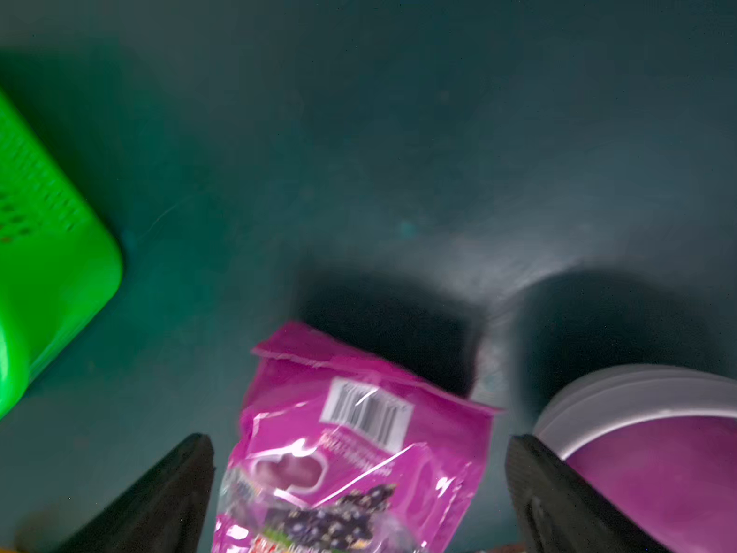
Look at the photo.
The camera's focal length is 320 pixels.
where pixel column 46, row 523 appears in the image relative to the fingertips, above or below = below
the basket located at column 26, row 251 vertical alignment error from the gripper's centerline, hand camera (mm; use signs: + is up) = 23
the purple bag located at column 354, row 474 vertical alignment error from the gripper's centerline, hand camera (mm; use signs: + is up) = -62
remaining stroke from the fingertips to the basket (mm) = 94
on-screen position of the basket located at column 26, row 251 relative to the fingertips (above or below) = above
